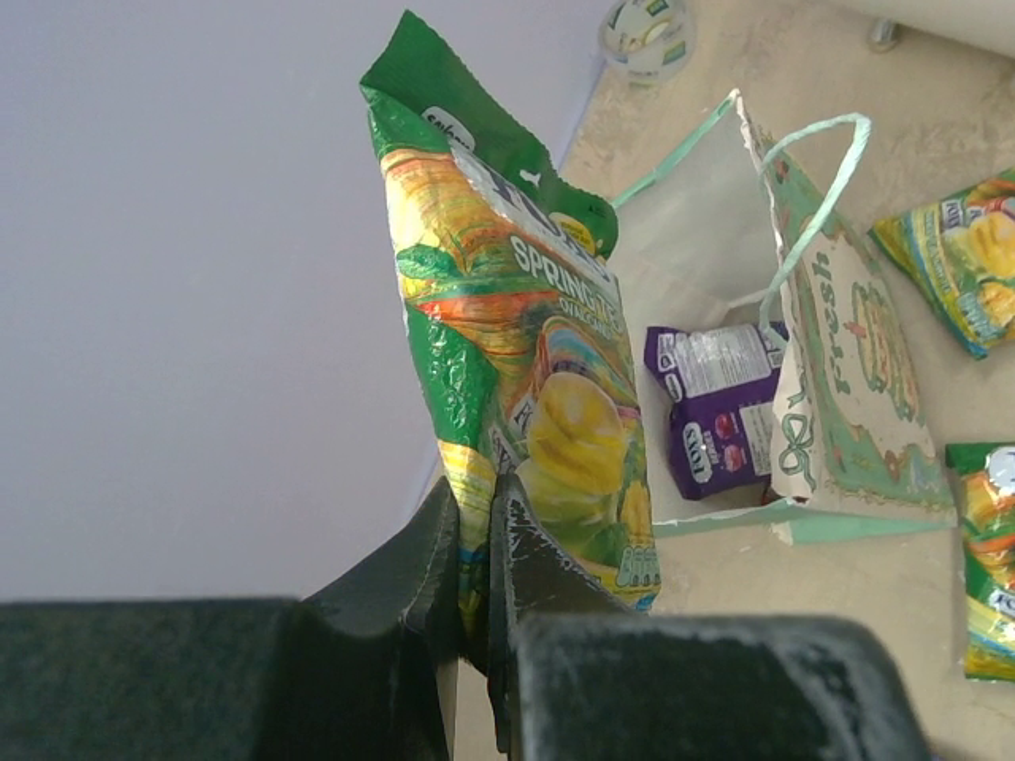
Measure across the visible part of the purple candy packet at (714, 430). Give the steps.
Real size: about 12.0 cm
Opposite edges: (713, 331), (716, 492)
Apparent size = sqrt((716 - 713)^2 + (492 - 331)^2) = 161 px
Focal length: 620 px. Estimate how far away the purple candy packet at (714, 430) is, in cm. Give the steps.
Distance from the camera = focal length * real size / apparent size = 620 * 12.0 / 161 = 46.2 cm
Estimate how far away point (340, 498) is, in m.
0.612
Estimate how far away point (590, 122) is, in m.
0.703
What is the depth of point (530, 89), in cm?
65.5
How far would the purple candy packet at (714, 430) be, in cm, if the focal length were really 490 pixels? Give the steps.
Distance from the camera = focal length * real size / apparent size = 490 * 12.0 / 161 = 36.5 cm
